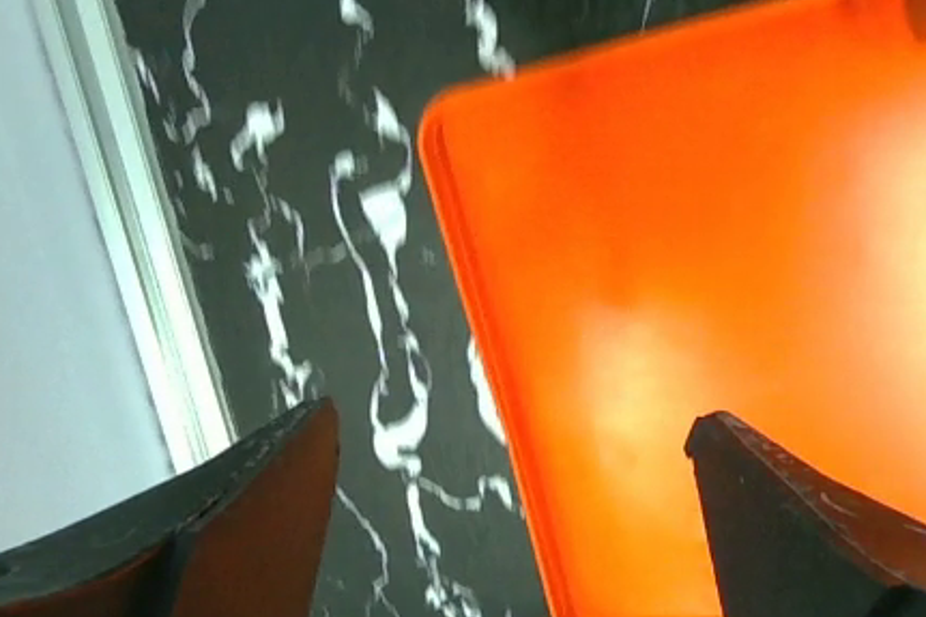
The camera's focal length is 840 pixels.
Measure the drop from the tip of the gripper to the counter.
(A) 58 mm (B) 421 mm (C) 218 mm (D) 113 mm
(D) 113 mm
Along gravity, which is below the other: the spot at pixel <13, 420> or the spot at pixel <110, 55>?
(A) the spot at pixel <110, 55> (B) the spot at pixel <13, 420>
(A) the spot at pixel <110, 55>
